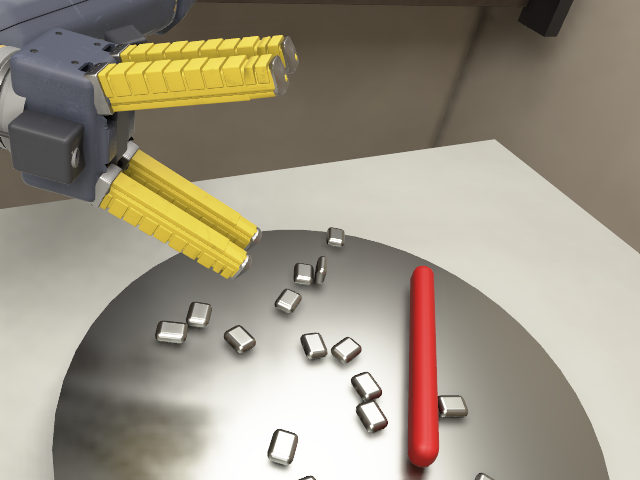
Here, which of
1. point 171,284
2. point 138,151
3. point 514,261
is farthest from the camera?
point 514,261

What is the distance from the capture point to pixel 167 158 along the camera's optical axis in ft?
5.477

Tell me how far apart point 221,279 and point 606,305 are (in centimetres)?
49.9

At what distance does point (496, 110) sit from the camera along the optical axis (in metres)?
1.945

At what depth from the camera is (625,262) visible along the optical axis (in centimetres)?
85.3

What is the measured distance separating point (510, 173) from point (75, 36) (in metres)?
0.770

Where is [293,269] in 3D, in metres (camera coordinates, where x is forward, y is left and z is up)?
(0.608, 0.027, -0.030)

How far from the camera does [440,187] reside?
35.64 inches

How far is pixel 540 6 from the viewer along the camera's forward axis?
152.4cm

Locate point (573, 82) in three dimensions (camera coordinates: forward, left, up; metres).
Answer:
(1.695, -0.711, 0.442)

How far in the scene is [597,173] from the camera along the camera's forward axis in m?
1.683

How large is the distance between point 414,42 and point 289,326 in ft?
4.947

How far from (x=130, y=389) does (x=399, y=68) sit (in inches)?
63.70

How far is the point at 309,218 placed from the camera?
0.779 meters

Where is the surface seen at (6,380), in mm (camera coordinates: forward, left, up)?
(516, 268, -120)

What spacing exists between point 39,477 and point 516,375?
41.2cm

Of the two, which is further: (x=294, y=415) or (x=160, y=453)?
(x=294, y=415)

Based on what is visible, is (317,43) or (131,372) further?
(317,43)

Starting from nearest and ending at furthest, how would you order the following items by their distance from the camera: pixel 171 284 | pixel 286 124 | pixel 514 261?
1. pixel 171 284
2. pixel 514 261
3. pixel 286 124

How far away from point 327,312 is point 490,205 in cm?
42.3

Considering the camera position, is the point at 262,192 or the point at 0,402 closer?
the point at 0,402

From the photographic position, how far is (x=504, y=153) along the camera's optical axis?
1034mm

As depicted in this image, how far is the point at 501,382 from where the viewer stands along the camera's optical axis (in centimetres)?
55.0
